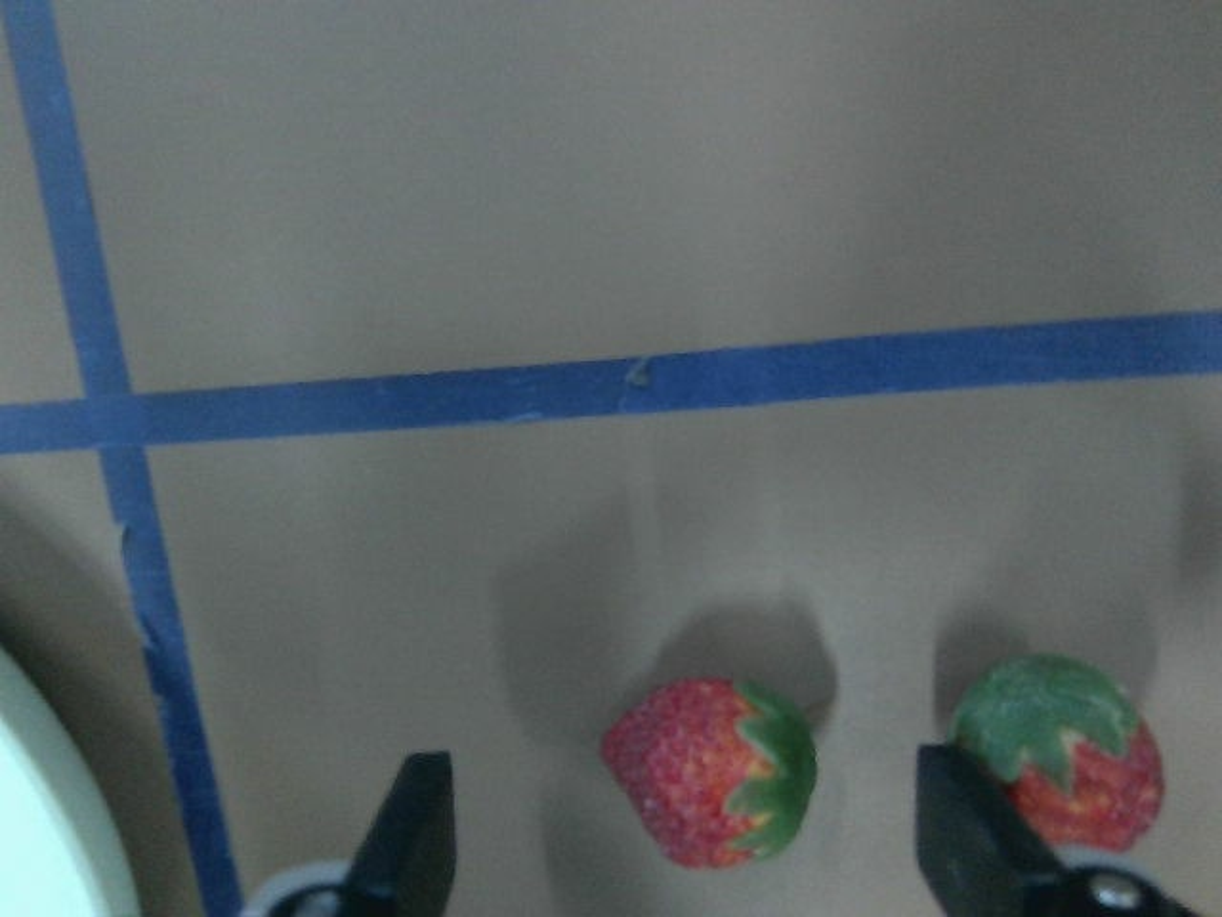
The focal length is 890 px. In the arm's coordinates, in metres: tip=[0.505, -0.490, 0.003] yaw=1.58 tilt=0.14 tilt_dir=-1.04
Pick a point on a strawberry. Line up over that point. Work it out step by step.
Strawberry: at (711, 759)
Where the gripper would land: (680, 780)
Gap right in the image ≈ 0.006 m
Gap up in the image ≈ 0.016 m
Image right, in the arm's axes = (cos(yaw), sin(yaw)) = (cos(1.58), sin(1.58)) = (-0.009, 1.000)
Image up, in the arm's axes = (-sin(yaw), cos(yaw)) = (-1.000, -0.009)
Move = gap right · image right + gap up · image up = 0.006 · (-0.009, 1.000) + 0.016 · (-1.000, -0.009) = (-0.016, 0.006) m
Target = tip + move = (0.505, -0.490) + (-0.016, 0.006) = (0.489, -0.484) m
Length of the move = √((-0.016)² + 0.006²) = 0.017 m
Lined up before the move (within 0.02 m)? 0.017 < 0.02, so yes
